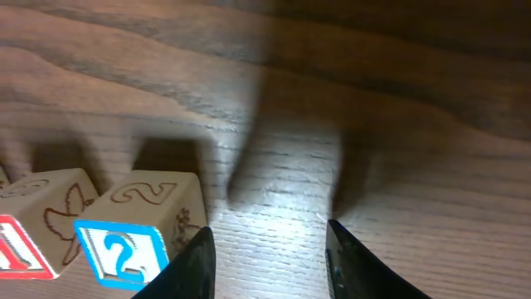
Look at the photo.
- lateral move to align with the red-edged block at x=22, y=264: Left 8.5 centimetres.
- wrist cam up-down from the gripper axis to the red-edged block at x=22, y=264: Down 0.6 centimetres.
